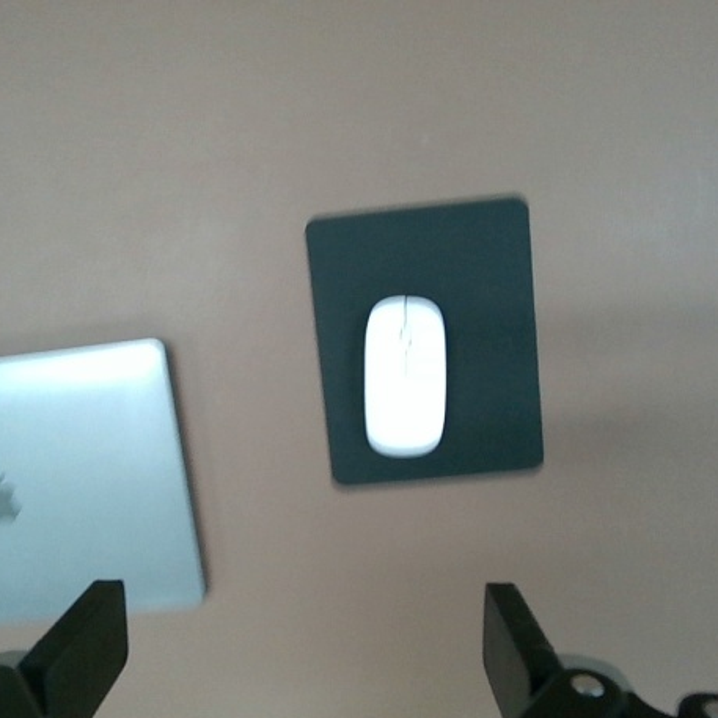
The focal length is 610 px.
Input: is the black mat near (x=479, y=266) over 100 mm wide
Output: Yep.
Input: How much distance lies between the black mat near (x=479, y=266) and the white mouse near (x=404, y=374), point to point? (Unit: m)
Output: 0.099
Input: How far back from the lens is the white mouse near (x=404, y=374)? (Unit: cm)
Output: 43.8
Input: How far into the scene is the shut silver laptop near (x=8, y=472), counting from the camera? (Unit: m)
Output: 0.479
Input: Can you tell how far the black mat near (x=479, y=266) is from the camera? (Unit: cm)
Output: 44.8
